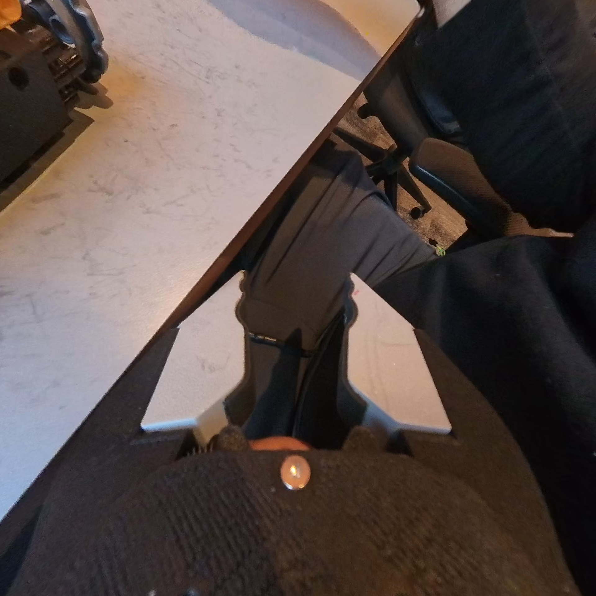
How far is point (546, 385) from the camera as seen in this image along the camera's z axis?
0.417 ft

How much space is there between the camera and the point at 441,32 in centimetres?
21.1

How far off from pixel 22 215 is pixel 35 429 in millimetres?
71

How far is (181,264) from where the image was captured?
0.338 ft

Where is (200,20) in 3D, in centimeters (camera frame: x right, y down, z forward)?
(-6.1, -17.5, 15.8)

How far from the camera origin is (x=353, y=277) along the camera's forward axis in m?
0.123

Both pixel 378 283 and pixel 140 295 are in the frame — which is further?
pixel 378 283

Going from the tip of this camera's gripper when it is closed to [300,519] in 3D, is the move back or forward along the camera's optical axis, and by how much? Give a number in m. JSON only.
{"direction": "back", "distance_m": 0.108}

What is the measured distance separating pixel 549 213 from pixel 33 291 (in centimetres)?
42.0

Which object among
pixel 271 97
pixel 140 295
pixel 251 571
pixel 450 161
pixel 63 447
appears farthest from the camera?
pixel 450 161

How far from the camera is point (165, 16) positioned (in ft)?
0.481

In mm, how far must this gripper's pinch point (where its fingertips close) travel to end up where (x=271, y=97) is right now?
115

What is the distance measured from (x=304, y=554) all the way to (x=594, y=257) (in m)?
0.218

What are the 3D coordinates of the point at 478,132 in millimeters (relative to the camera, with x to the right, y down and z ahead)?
(185, -169, 255)

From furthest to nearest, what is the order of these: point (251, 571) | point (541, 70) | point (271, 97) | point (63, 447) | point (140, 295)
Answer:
1. point (541, 70)
2. point (271, 97)
3. point (140, 295)
4. point (63, 447)
5. point (251, 571)

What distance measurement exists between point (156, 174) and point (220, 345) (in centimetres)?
8.4

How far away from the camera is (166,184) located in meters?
0.112

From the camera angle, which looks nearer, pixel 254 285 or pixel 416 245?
pixel 254 285

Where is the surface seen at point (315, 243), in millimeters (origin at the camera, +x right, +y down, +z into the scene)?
(17, -52, 239)

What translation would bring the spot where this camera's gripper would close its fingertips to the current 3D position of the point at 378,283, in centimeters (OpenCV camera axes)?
(8.2, 0.0, 10.2)

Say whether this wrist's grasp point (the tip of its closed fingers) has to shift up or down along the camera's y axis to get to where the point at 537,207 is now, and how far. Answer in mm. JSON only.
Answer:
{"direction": "up", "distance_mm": 86}

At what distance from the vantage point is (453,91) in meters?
0.240

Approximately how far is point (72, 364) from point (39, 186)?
0.068 meters

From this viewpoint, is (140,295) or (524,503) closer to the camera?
(524,503)

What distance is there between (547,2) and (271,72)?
20.6cm

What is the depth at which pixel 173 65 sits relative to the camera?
0.137 meters

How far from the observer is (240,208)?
12.3 cm
